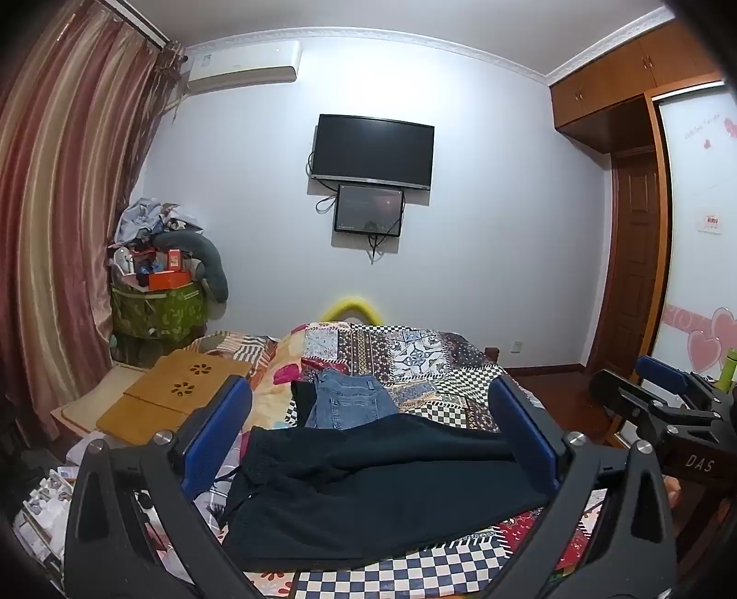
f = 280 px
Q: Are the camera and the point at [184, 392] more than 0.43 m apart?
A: yes
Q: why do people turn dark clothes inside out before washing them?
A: it helps cut down on fading and wear on the side that shows.
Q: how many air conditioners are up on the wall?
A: just one
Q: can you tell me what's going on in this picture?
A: it's a bedroom seen from behind gripper jaws, with dark clothing and denim laid on a patterned bed, a striped curtain on the left and screens on the far wall.
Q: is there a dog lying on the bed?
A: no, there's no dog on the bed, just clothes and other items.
